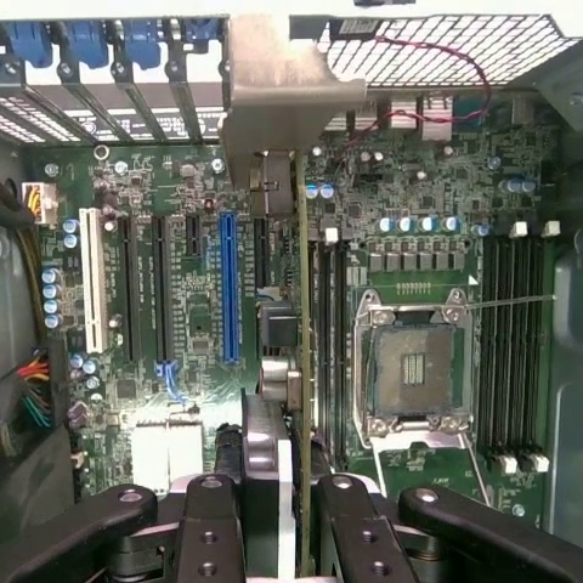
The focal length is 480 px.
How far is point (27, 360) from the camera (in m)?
0.264
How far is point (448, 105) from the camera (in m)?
0.261
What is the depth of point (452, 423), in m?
0.304
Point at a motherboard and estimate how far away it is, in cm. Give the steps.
Pixel: (431, 254)
Edge pixels: (47, 318), (547, 324)
Span in pixels = √((547 − 47)² + (324 − 318)²) = 500 px
Actual span ≈ 31.4 cm
Distance = focal length × actual span / span in pixels = 480 × 31.4 / 500 = 30.1 cm
